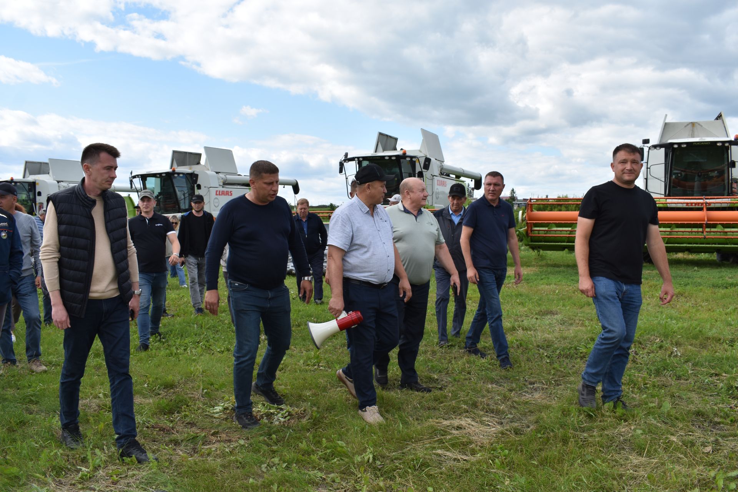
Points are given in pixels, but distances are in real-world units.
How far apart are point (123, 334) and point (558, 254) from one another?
573 inches

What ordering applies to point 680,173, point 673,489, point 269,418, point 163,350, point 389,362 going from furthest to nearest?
point 680,173, point 163,350, point 389,362, point 269,418, point 673,489

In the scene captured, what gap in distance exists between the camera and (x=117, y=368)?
144 inches

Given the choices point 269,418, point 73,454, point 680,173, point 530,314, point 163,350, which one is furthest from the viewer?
point 680,173

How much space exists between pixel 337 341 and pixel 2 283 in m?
3.63

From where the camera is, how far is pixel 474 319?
6.12 m

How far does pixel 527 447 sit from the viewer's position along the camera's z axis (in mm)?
3582

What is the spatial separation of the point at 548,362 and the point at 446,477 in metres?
2.85

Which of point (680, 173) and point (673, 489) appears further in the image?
point (680, 173)

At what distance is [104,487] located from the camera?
10.6 ft

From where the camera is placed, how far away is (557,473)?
323 centimetres

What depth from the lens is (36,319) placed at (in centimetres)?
592

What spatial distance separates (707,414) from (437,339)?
3.13m

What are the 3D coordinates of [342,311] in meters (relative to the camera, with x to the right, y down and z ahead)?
(-0.21, 0.51, 4.18)

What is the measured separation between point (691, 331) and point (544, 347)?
170cm

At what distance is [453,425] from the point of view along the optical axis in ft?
13.2

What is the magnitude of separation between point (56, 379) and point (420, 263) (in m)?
3.77

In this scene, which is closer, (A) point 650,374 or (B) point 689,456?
(B) point 689,456

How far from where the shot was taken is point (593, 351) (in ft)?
13.7

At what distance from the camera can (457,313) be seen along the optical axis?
6.80m

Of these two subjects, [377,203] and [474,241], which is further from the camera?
[474,241]

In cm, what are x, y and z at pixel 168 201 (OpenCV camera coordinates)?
(-711, -158, 1927)

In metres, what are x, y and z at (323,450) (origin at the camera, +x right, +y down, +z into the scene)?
(-0.31, 1.39, 3.69)
